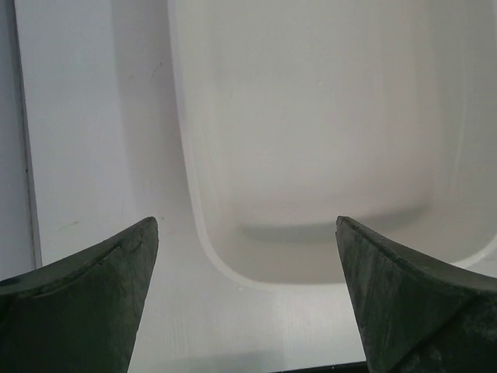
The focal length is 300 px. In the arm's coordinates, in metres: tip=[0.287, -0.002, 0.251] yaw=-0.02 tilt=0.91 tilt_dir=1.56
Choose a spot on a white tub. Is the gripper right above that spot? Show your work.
White tub: pixel (324, 109)
Going straight down, the gripper lands at: (249, 207)
Gap right in the picture ≈ 0.098 m
Gap up in the picture ≈ 0.125 m
Picture right, in the arm's axes = (cos(yaw), sin(yaw)) = (cos(-0.02), sin(-0.02)) = (1.000, -0.020)
Picture up, in the arm's axes = (-sin(yaw), cos(yaw)) = (0.020, 1.000)
Move = gap right × picture right + gap up × picture up = 0.098 × (1.000, -0.020) + 0.125 × (0.020, 1.000) = (0.101, 0.123) m
Target = tip + move = (0.287, -0.002) + (0.101, 0.123) = (0.388, 0.121) m
Length of the move = √(0.101² + 0.123²) = 0.159 m
Lined up (within 0.02 m)? 0.159 ≥ 0.02, so no
